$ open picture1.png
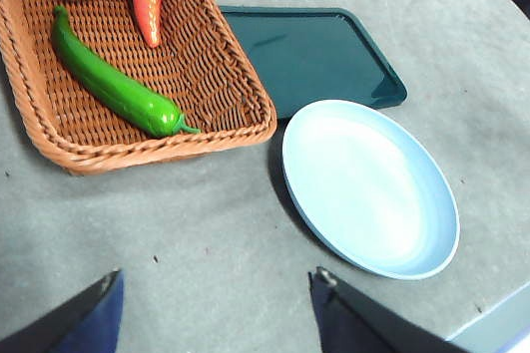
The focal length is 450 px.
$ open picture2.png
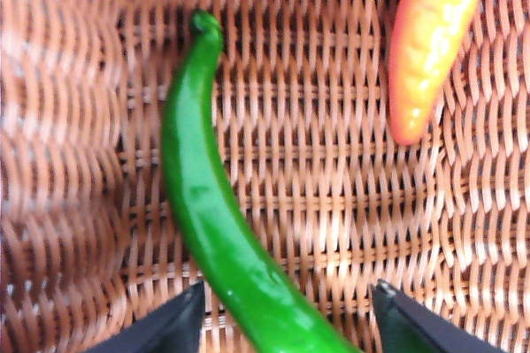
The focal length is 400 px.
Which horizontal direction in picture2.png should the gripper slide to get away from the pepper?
Left
